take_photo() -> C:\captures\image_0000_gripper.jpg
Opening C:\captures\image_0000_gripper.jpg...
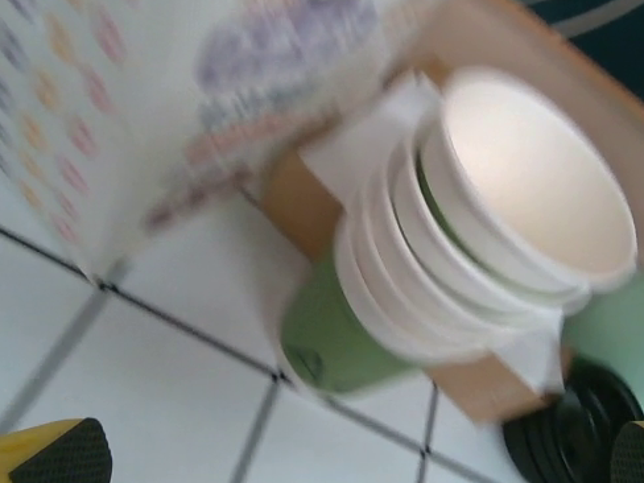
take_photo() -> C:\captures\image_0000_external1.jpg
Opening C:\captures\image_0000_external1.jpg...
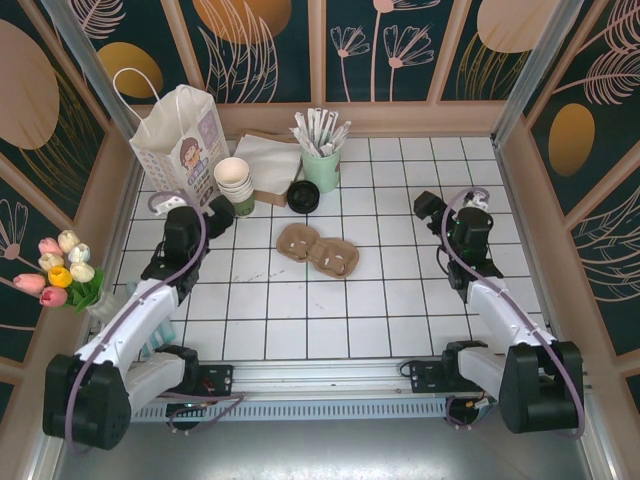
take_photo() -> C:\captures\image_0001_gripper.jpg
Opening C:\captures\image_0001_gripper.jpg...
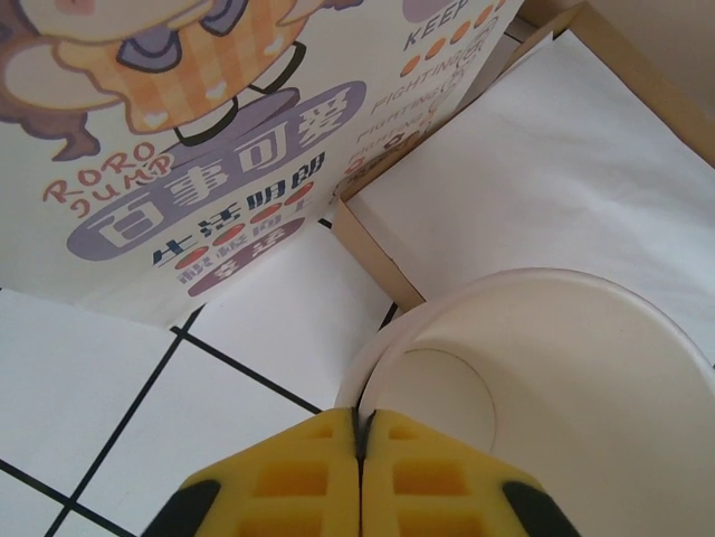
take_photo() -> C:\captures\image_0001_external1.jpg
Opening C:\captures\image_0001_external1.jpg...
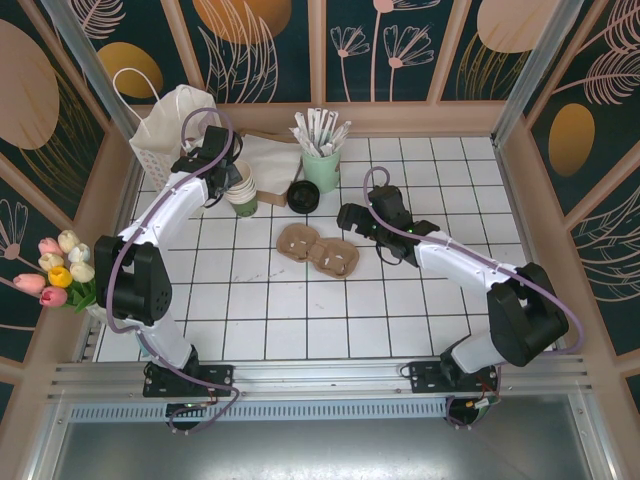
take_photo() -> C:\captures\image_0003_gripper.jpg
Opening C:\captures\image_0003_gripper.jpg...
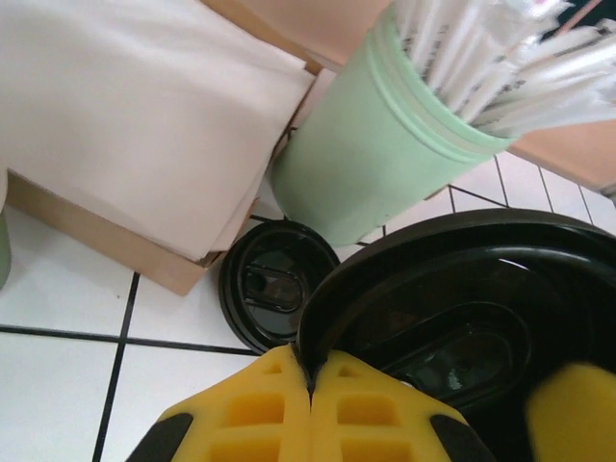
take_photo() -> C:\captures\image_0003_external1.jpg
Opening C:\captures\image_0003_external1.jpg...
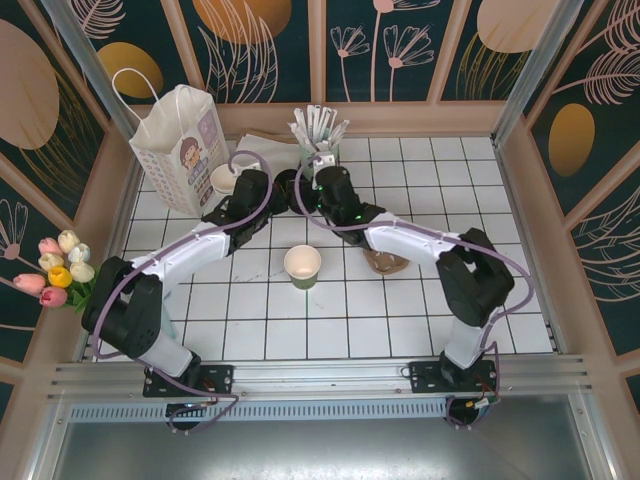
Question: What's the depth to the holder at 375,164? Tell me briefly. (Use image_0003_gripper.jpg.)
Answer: Depth: 9.2 inches.

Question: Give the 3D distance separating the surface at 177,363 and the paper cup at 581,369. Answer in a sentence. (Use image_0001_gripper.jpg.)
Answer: That's roughly 8.1 inches.

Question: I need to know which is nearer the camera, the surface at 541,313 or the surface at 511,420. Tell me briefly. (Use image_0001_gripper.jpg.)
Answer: Should be the surface at 541,313.

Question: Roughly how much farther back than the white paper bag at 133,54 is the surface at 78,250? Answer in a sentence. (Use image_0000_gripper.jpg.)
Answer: Depth difference is 3.7 inches.

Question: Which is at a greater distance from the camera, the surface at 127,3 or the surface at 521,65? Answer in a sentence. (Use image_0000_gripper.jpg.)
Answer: The surface at 521,65 is deeper.

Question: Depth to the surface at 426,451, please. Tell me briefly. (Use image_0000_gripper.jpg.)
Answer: About 11.9 inches from the camera.

